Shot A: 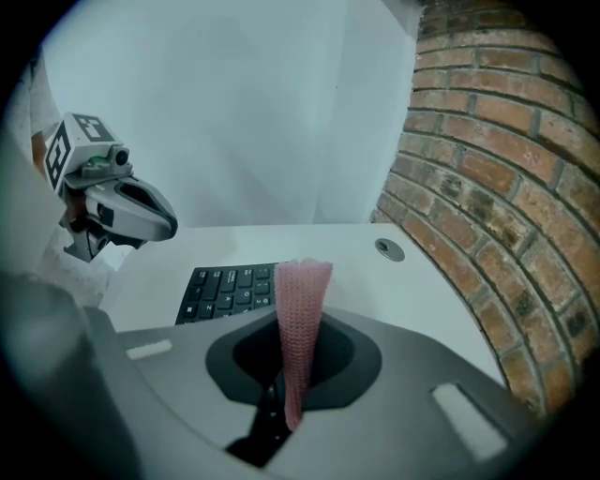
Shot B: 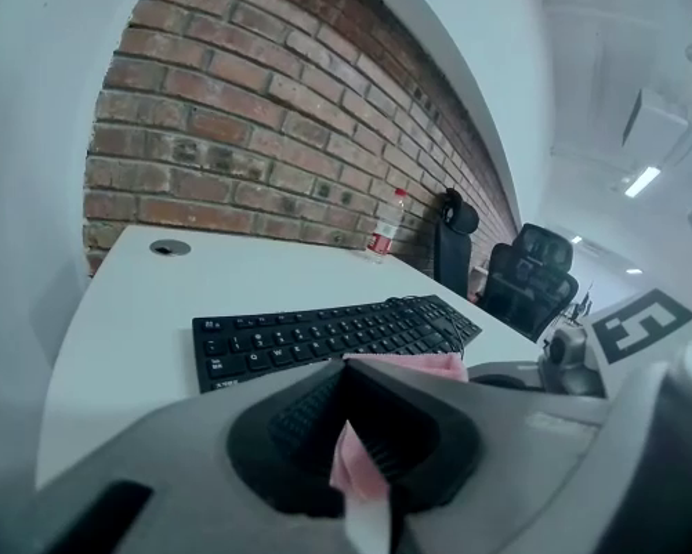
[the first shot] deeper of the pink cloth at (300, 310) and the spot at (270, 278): the spot at (270, 278)
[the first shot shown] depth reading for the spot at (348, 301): 17.0 centimeters
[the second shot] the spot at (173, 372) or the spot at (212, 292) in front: the spot at (173, 372)
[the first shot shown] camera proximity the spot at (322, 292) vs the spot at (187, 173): the spot at (322, 292)
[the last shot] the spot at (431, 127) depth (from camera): 62.1 centimeters
